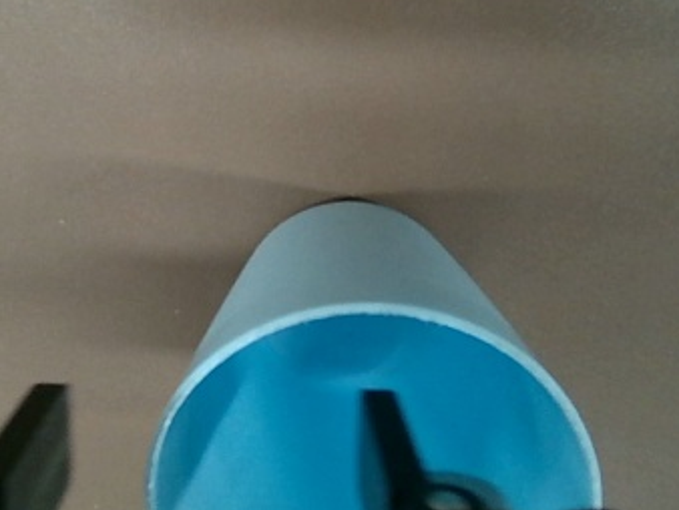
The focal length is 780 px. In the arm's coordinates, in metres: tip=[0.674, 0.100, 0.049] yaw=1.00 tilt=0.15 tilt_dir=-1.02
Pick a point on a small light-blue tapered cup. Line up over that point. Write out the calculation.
Small light-blue tapered cup: pixel (350, 304)
Going straight down, the gripper lands at: (212, 445)
Gap right in the picture ≈ 0.027 m
Gap up in the picture ≈ 0.045 m
Picture right, in the arm's axes = (cos(yaw), sin(yaw)) = (cos(1.00), sin(1.00)) = (0.540, 0.841)
Picture up, in the arm's axes = (-sin(yaw), cos(yaw)) = (-0.841, 0.540)
Move = gap right × picture right + gap up × picture up = 0.027 × (0.540, 0.841) + 0.045 × (-0.841, 0.540) = (-0.023, 0.047) m
New position = tip + move = (0.674, 0.100) + (-0.023, 0.047) = (0.651, 0.147) m
Distance to move = √((-0.023)² + 0.047²) = 0.052 m
Lined up to begin with (within 0.02 m)? 0.052 ≥ 0.02, so no
